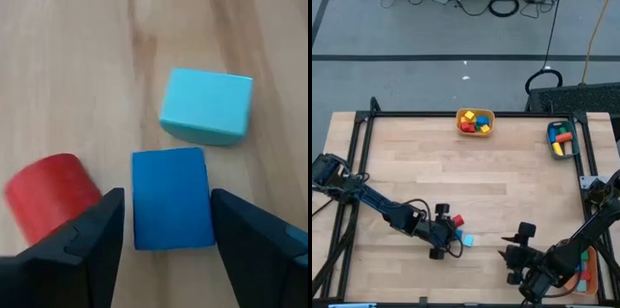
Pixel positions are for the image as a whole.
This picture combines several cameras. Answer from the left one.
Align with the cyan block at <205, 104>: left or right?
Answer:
right
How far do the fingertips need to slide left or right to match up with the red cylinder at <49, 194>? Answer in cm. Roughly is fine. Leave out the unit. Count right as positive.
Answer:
-5
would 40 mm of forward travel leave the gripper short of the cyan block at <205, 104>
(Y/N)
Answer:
N
